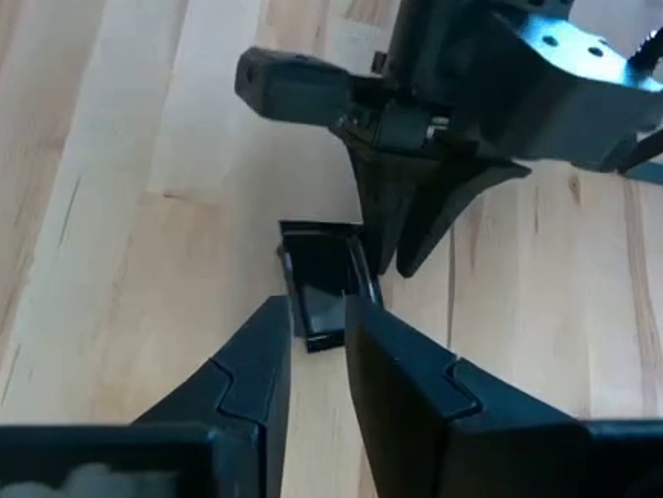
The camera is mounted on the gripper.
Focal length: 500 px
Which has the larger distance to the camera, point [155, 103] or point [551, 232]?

point [551, 232]

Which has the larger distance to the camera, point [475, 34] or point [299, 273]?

point [299, 273]

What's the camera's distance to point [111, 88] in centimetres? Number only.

26.5

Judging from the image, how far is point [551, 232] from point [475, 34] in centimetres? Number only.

16.1

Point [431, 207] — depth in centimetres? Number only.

24.8

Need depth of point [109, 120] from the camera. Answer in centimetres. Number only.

26.0

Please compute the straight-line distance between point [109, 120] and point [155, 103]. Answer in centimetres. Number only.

2.7

